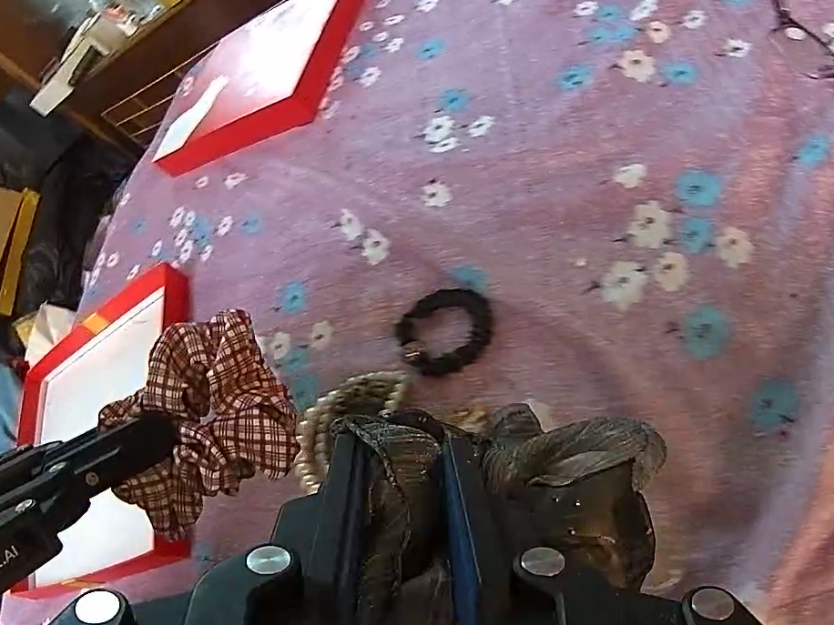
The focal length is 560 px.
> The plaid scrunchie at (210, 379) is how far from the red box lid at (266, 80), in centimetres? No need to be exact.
42 cm or so.
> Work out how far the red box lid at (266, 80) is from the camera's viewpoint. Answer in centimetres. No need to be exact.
Its depth is about 52 cm.
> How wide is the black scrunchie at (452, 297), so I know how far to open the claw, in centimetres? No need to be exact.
Just about 6 cm.
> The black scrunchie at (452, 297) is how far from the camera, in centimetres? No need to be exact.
That's 31 cm.
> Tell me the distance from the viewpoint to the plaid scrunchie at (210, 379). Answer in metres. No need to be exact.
0.20 m.
